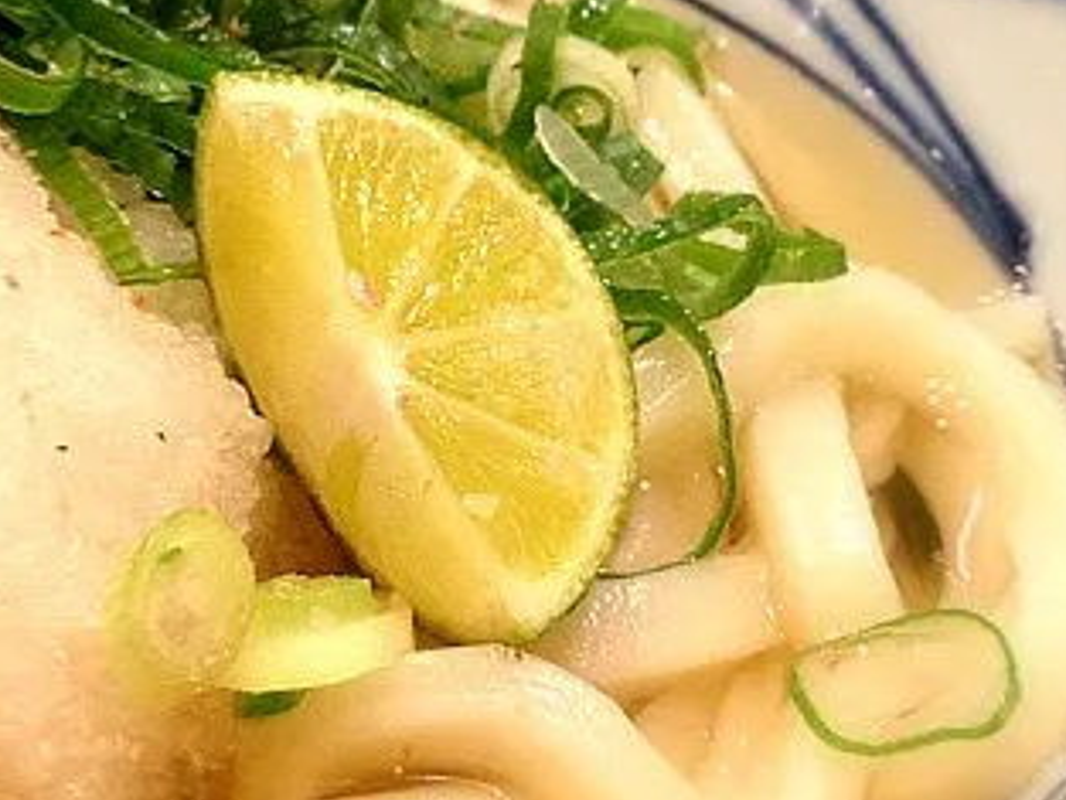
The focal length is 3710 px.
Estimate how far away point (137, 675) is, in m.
0.226
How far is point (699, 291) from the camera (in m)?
0.264
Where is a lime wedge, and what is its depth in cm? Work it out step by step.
Pixel: (417, 345)
Edges: (253, 73), (567, 604)
Size in the image = √((567 - 253)² + (604 - 73)²) = 617 px
True size ≈ 4.0 cm
Distance = focal length · true size / size in the image = 3710 · 4.0 / 617 = 24.1 cm
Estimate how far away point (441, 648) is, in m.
0.244
